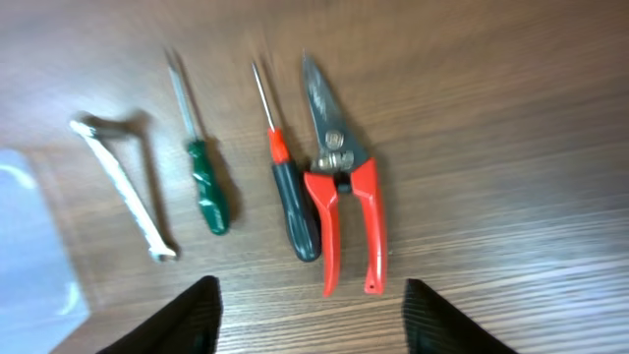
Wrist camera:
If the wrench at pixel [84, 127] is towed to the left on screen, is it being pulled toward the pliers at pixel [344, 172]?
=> no
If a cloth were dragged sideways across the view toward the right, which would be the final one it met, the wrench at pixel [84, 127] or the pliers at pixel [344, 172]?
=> the pliers
